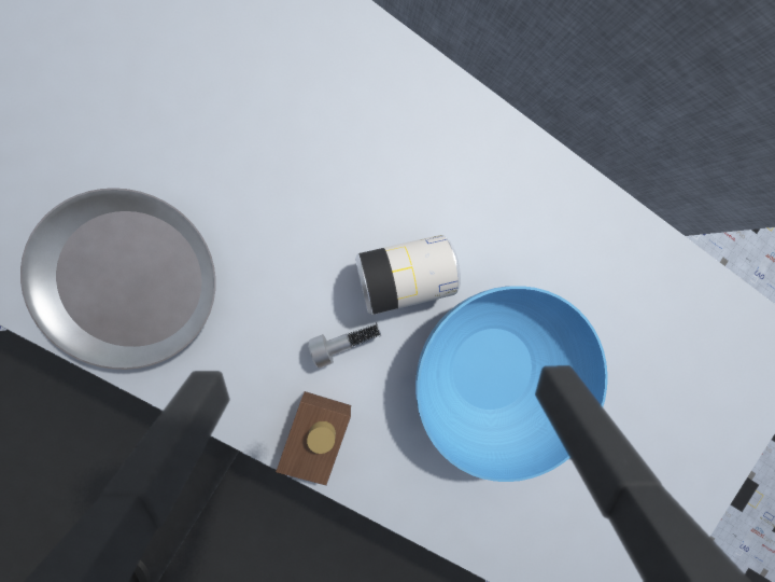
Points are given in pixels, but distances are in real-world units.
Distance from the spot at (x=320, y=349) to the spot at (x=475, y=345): 8 in
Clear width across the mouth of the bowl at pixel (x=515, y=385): 9 in
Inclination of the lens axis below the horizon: 83°
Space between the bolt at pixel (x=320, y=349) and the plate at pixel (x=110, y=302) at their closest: 5 in
